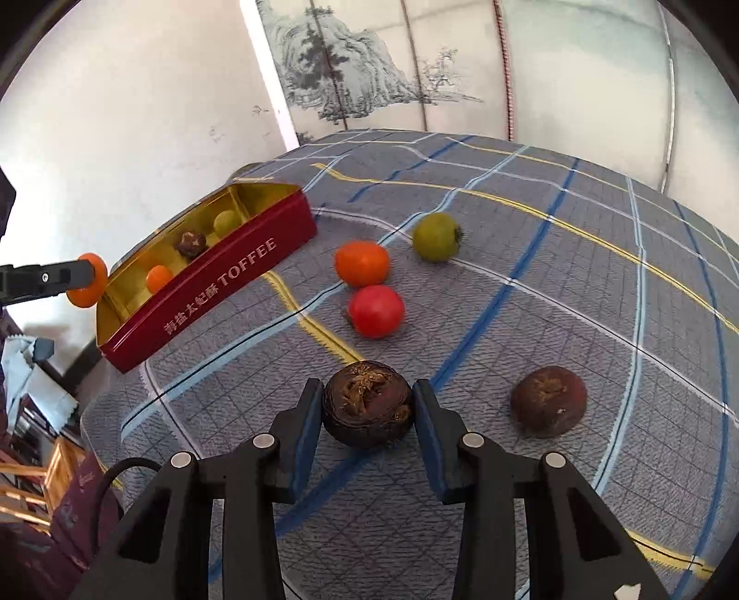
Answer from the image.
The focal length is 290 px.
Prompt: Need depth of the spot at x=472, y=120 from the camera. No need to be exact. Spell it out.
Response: thirty inches

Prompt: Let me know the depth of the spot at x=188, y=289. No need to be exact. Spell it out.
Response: seven inches

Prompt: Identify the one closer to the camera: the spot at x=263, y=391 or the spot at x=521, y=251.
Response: the spot at x=263, y=391

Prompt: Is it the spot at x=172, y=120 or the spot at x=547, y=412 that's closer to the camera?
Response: the spot at x=547, y=412

